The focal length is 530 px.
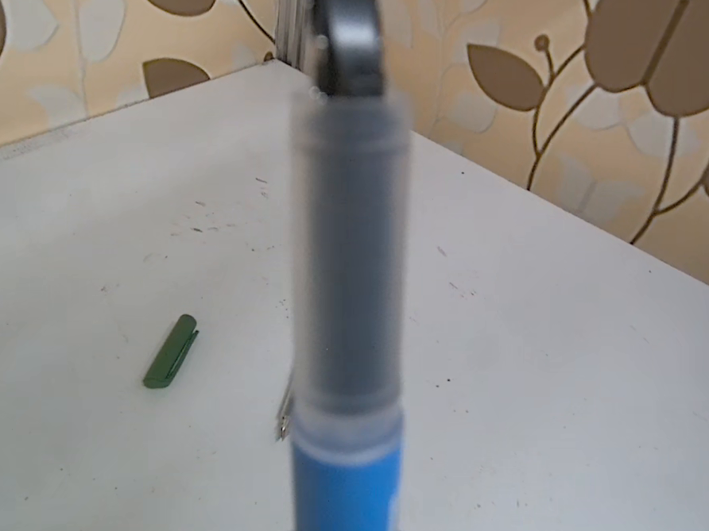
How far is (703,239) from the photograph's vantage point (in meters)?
0.585

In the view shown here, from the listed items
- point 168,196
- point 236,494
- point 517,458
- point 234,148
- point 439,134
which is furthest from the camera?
point 439,134

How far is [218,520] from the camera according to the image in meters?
0.301

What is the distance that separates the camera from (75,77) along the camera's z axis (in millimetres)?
576

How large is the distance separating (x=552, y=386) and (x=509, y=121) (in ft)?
1.191

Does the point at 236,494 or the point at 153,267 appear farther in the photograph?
the point at 153,267

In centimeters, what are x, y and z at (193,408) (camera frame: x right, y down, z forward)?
(-10.6, 8.8, 34.8)

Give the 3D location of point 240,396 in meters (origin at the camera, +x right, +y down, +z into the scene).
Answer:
(-0.078, 0.083, 0.360)

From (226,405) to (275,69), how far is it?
1.704ft

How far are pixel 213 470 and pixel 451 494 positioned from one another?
0.484 feet

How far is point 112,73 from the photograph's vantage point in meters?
0.607

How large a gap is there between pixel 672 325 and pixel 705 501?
16.5 centimetres

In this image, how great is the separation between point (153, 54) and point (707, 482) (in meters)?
0.673

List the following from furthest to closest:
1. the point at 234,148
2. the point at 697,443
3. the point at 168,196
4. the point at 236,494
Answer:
the point at 234,148
the point at 168,196
the point at 697,443
the point at 236,494

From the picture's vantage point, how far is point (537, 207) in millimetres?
587

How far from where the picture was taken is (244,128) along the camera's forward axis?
61.7 cm

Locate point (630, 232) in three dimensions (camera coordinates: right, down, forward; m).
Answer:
(0.323, -0.037, 0.630)

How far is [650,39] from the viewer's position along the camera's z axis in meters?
0.543

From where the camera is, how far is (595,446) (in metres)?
0.377

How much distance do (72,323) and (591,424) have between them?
382mm

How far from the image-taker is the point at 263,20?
753mm

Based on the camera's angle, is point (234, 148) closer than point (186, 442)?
No

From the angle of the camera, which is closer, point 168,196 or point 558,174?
point 168,196
